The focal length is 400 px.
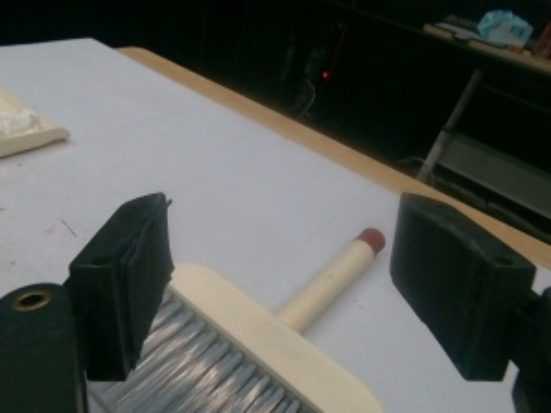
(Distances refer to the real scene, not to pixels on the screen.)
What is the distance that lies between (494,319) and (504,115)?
165.0 centimetres

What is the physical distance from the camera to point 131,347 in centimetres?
7.3

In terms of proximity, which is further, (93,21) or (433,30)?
(93,21)

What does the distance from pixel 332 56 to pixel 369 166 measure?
1.601 m

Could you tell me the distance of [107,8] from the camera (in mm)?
1289

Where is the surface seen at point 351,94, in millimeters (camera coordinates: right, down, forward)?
(361, -539, 1966)

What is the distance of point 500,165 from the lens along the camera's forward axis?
156.6cm

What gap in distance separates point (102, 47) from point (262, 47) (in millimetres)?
1006

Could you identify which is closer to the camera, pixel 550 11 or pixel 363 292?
pixel 363 292

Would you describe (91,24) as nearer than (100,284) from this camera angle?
No

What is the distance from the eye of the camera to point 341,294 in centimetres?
30.3

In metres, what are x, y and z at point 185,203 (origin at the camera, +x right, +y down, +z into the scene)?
(-0.079, -0.002, 0.345)

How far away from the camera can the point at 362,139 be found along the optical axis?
198.0 centimetres

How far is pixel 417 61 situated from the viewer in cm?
163.9

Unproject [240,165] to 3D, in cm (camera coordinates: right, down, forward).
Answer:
(-3.7, -4.4, 42.1)

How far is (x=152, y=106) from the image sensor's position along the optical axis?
489mm

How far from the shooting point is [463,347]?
0.078 meters

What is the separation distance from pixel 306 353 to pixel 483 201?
1845mm

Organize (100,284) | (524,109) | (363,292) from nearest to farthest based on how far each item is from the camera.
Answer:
1. (100,284)
2. (363,292)
3. (524,109)

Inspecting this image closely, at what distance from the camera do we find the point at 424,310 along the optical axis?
90 millimetres

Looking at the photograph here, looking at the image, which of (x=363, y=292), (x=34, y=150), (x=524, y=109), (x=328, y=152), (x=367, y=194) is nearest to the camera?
(x=363, y=292)

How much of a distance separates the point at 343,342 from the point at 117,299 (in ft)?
0.736

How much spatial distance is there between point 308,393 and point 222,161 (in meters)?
0.267
